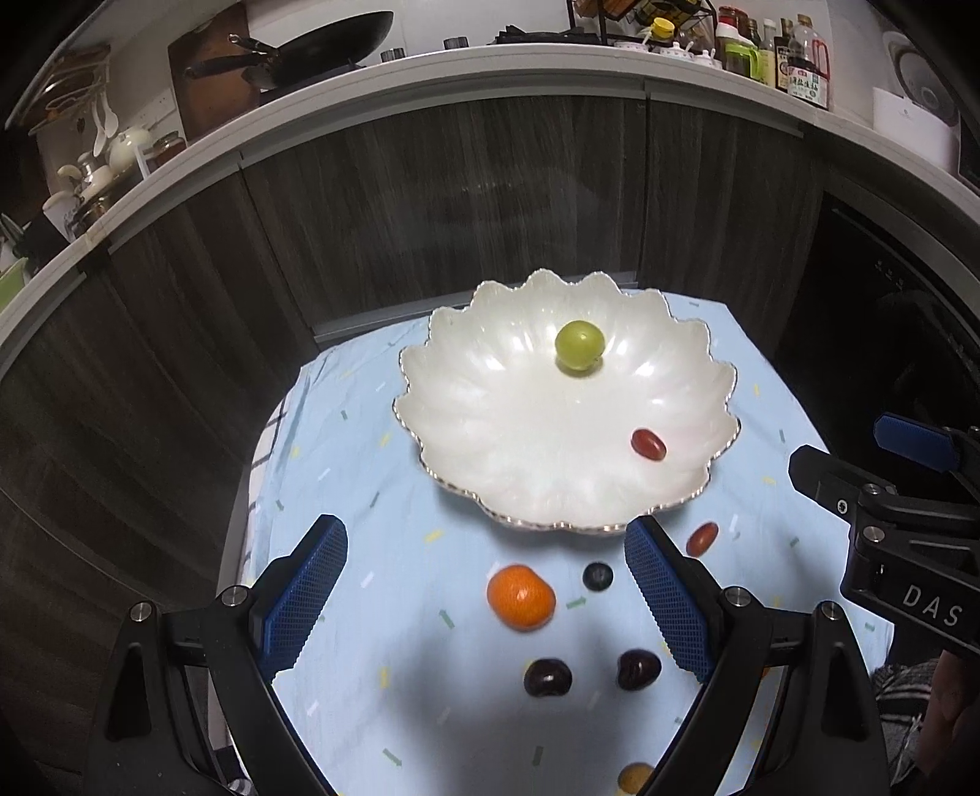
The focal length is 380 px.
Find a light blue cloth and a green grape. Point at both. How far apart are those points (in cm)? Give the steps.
Light blue cloth: at (403, 692), depth ≈ 19.9 cm
Green grape: at (580, 343), depth ≈ 34.3 cm
Difference across the image ≈ 29.2 cm
Depth difference = 34.3 − 19.9 = 14.4 cm
Straight-line distance = √(difference across the image² + depth difference²) = √(29.2² + 14.4²) = 32.6 cm
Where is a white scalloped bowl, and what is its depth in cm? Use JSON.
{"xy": [532, 440], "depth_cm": 32.3}
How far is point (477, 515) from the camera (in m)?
0.286
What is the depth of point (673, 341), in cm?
33.1
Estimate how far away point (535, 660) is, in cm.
20.9
